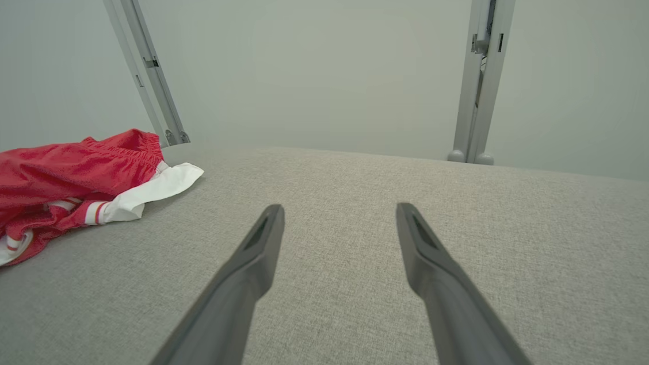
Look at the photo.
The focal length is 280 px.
> Tell me the distance from the viewpoint to the spot at pixel (549, 297).
The range from the camera to the spot at pixel (549, 297) is 18.7 centimetres.
> Could you check which is nearer to the camera, the spot at pixel (243, 288) or the spot at pixel (202, 110)?
Of the spot at pixel (243, 288) and the spot at pixel (202, 110), the shallower in depth is the spot at pixel (243, 288).
> Determine whether the spot at pixel (446, 289) is located at a distance greater than 10 centimetres from the camera. Yes or no?
no
> So which is further, the spot at pixel (55, 239) or the spot at pixel (499, 336)?
Depth comparison of the spot at pixel (55, 239) and the spot at pixel (499, 336): the farther is the spot at pixel (55, 239).
> I want to know how far the spot at pixel (16, 68) is from the camera.
The camera sees the spot at pixel (16, 68) at a depth of 62.5 centimetres.
> what is distance between the spot at pixel (55, 239) and the spot at pixel (202, 110)
Straight-line distance, the spot at pixel (55, 239) to the spot at pixel (202, 110): 75.9 centimetres.
